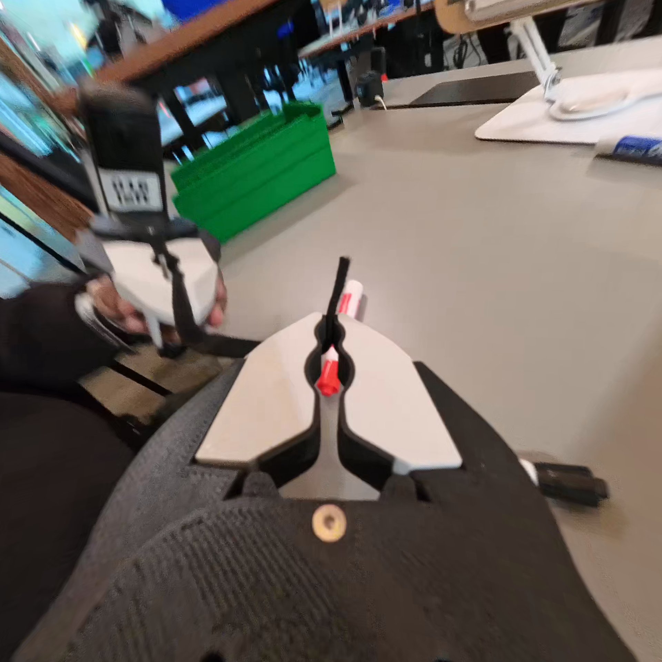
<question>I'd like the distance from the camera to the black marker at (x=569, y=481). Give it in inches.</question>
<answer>The depth is 5.3 inches.</answer>
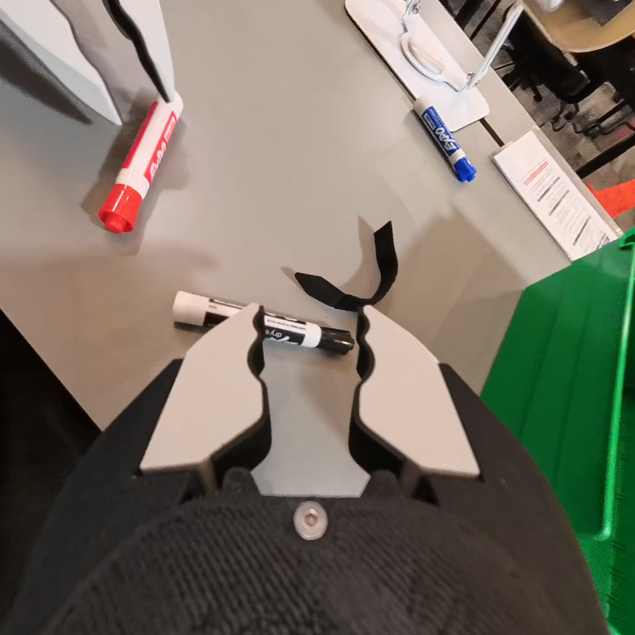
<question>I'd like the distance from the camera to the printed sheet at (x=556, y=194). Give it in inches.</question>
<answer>The depth is 18.3 inches.</answer>
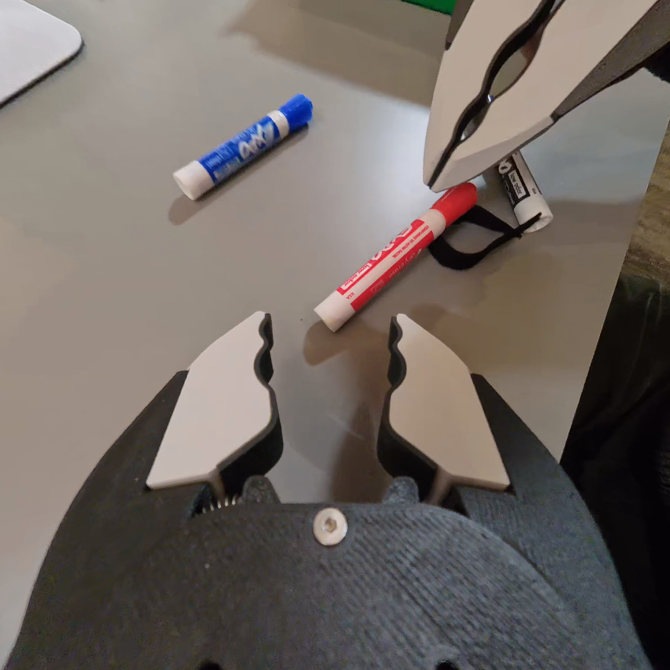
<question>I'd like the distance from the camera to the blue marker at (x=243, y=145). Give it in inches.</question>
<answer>The depth is 7.9 inches.</answer>
